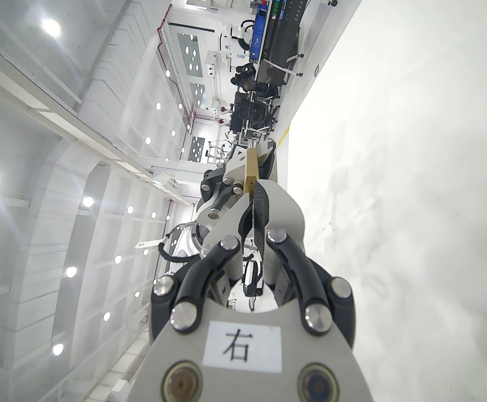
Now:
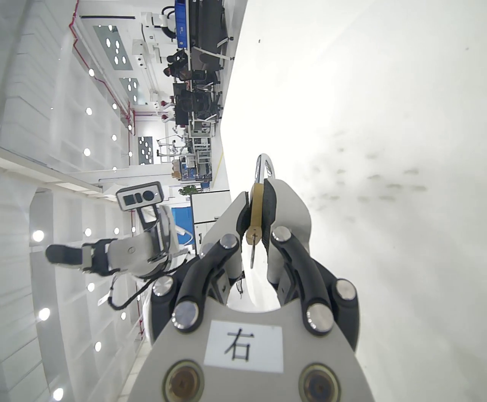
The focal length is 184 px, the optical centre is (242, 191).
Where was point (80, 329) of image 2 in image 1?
[97, 297]
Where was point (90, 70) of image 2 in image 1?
[167, 71]
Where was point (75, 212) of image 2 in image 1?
[124, 190]
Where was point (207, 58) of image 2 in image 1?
[273, 72]
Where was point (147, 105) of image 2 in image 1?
[207, 110]
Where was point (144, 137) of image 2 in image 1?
[197, 138]
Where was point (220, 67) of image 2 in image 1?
[283, 83]
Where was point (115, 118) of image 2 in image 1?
[178, 116]
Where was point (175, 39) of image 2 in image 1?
[247, 51]
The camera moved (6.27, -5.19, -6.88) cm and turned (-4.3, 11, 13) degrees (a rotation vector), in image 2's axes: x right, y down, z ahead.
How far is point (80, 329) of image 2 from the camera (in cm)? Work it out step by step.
In image 1: (97, 297)
Lens distortion: too large to triangulate
Estimated depth ≈ 335.5 cm
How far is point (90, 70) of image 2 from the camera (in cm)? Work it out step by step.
In image 1: (167, 71)
Lens distortion: too large to triangulate
Estimated depth ≈ 405.4 cm
